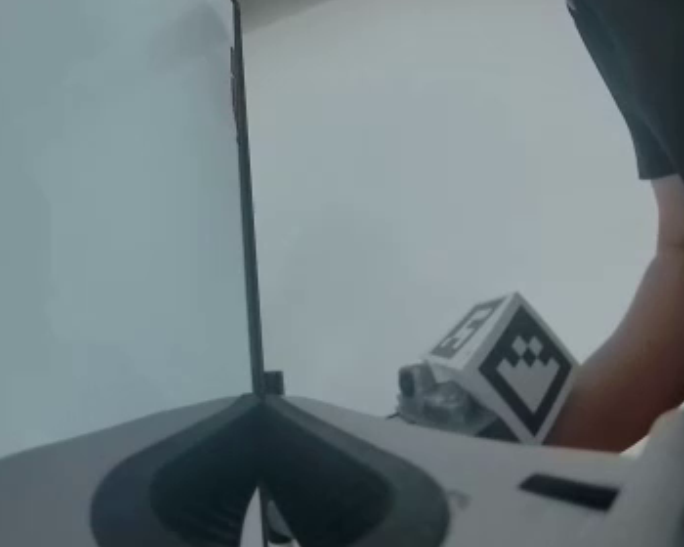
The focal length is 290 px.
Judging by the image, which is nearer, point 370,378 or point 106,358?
point 106,358

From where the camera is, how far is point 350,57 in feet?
3.38

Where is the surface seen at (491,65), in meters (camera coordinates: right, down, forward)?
(0.580, -0.720, 0.916)

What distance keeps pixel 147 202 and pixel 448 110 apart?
3.345 ft

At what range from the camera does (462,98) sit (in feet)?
2.97

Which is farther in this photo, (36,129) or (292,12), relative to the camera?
(292,12)

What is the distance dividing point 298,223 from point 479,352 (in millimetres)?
785

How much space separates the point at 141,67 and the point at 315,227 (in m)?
0.74

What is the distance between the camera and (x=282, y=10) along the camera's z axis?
120.7 centimetres

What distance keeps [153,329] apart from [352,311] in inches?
27.11

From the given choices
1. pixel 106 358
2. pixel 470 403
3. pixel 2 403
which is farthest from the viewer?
pixel 470 403

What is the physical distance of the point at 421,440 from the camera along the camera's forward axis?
75 millimetres

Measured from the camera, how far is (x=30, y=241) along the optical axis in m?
0.07

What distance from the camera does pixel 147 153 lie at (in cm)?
15.0

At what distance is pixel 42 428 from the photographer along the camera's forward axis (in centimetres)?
6.8

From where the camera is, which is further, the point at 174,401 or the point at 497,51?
the point at 497,51

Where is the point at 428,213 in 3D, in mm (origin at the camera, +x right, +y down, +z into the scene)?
(249, -164, 841)

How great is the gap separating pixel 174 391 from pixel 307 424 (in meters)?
0.11

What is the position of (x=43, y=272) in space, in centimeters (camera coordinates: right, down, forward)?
(-11.6, 0.2, 7.9)

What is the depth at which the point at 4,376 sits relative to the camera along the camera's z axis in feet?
0.19

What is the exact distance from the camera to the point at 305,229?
89.1 cm

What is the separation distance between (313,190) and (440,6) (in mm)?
1055

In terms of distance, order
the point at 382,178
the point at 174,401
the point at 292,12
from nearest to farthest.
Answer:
the point at 174,401 → the point at 382,178 → the point at 292,12
